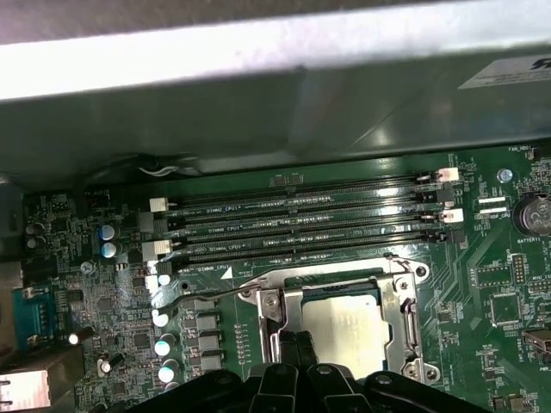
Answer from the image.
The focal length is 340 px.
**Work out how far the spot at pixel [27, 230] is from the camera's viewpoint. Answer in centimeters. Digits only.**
17.3

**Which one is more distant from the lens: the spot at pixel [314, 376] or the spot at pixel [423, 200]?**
spot at pixel [423, 200]

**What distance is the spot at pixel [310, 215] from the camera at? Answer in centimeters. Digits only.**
18.1

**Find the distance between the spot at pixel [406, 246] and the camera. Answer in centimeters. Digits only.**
18.2

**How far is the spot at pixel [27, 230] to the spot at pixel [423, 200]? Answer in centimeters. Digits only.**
20.7

